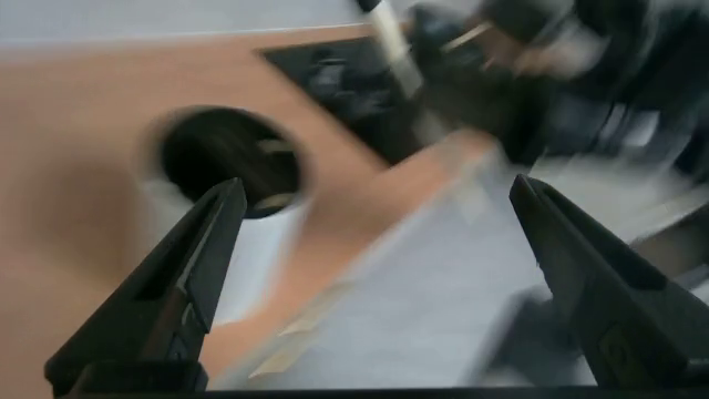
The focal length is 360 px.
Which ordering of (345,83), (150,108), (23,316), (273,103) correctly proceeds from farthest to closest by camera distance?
(345,83) > (273,103) > (150,108) > (23,316)

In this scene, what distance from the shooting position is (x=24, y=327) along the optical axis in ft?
1.081

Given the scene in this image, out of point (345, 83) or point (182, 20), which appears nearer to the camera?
point (182, 20)

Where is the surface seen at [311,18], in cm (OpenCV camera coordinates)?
(-11.6, -53.8, 102.2)

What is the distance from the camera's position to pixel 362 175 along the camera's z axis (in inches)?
28.31

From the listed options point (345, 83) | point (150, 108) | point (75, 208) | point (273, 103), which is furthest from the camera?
point (345, 83)

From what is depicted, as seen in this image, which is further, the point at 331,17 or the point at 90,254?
the point at 331,17

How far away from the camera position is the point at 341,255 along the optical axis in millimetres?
566

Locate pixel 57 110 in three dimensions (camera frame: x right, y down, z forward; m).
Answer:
(-0.405, -0.130, 0.482)

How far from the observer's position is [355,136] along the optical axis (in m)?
0.792

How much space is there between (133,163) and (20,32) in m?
0.300

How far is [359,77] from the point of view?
0.974 meters

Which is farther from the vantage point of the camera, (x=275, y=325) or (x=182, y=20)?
(x=182, y=20)

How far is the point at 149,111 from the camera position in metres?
0.557

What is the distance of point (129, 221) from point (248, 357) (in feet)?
0.726

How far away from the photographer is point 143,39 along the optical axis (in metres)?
0.663

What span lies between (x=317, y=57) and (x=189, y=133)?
0.700m

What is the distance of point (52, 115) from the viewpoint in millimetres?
473

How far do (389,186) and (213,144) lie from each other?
18.56 inches

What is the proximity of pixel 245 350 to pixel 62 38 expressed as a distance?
1.909ft

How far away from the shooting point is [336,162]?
0.702 metres

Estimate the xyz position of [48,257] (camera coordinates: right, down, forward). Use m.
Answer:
(-0.322, 0.056, 0.372)

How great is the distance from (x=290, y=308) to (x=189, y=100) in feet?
1.325
